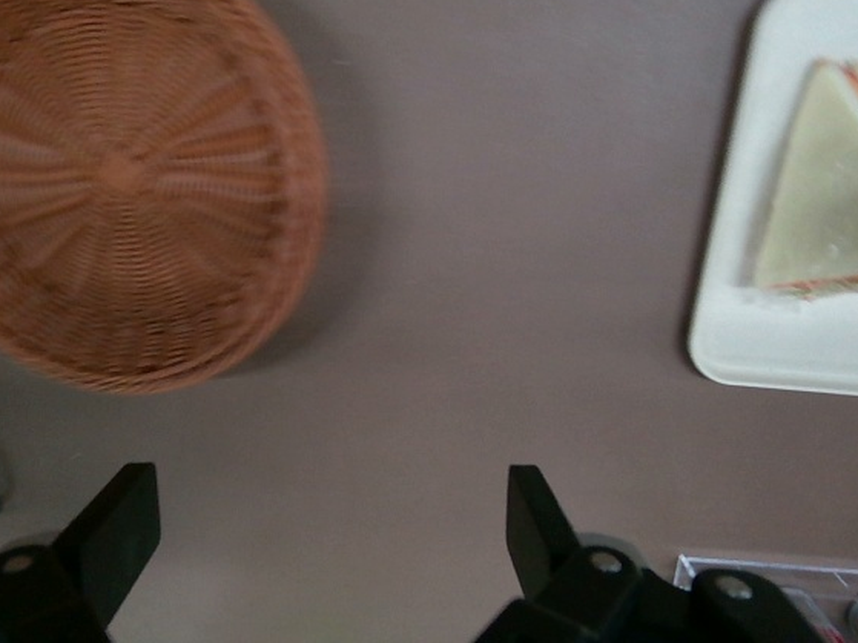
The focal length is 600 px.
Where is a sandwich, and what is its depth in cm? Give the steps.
Position in the image: (815, 183)
Endpoints: (810, 71), (810, 298)
Size in the image = 298 - 71 = 227 px
Physical size ≈ 14.9 cm
Distance from the camera = focal length · physical size / size in the image = 600 · 14.9 / 227 = 39.4 cm
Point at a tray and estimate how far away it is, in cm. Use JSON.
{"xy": [777, 321], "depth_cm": 41.1}
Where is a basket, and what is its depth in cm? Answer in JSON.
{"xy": [102, 154], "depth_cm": 41.0}
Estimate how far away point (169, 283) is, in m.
0.428
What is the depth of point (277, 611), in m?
0.522
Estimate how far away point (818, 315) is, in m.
0.408
